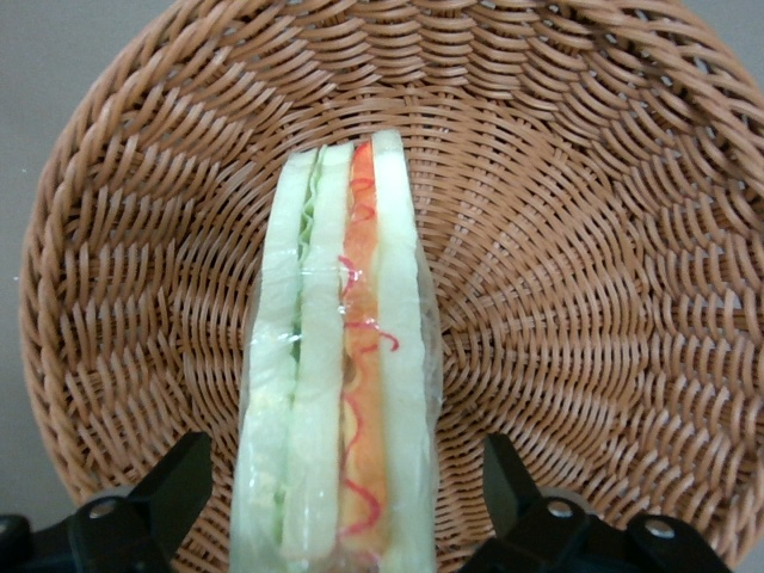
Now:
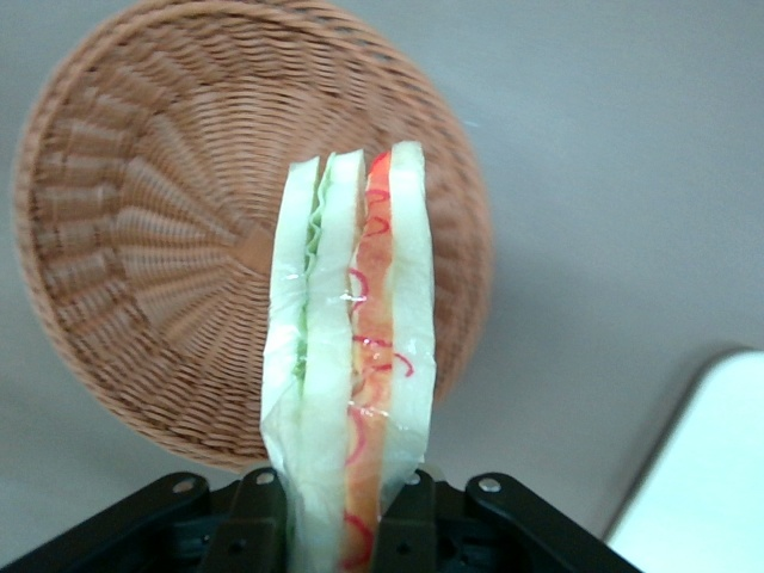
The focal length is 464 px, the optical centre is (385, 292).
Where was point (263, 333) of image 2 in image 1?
hidden
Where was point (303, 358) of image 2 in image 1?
moved
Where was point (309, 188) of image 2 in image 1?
moved
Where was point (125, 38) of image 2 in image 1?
out of view
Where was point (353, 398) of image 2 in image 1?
moved
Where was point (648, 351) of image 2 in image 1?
out of view
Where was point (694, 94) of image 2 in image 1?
out of view
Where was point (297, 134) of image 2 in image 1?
[506, 191]
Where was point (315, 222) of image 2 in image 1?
moved
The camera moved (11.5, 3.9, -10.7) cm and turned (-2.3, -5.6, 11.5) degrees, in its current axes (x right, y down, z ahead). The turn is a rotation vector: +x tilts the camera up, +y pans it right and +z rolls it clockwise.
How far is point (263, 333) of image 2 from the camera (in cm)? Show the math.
Same point in image 1: hidden, so can't triangulate
Depth ≈ 33.8 cm
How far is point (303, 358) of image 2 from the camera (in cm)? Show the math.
Same point in image 1: it moved, so can't triangulate
Depth ≈ 11.9 cm
